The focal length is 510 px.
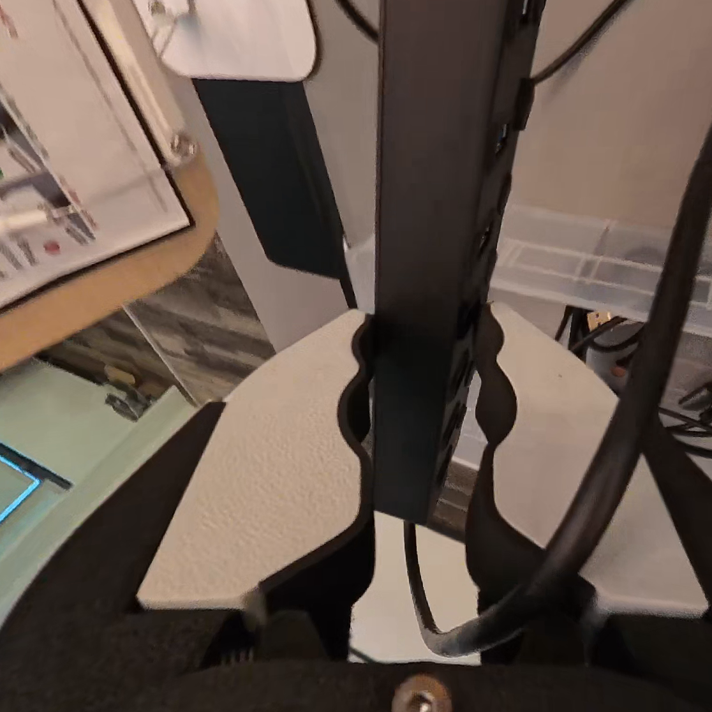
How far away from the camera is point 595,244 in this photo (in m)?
0.30

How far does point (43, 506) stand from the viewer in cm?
391.4

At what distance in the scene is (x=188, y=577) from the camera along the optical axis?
6.8 centimetres

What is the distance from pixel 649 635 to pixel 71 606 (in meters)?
0.07

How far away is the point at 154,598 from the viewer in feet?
0.22

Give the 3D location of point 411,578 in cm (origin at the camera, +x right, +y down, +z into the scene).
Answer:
(2.4, 8.7, 20.2)

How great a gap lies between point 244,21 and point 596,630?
1.380 feet

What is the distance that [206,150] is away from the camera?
0.50 m

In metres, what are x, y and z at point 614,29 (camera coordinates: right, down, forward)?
(0.135, -0.169, 0.245)

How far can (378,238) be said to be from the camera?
0.376 ft

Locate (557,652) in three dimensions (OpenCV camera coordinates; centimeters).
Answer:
(2.3, 3.3, 5.5)

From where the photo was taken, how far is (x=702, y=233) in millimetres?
77

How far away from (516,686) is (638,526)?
3.1cm

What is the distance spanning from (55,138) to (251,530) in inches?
10.13

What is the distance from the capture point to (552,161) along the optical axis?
12.28 inches

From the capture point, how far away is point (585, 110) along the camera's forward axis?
27.9cm

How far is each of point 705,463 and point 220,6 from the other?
496 mm
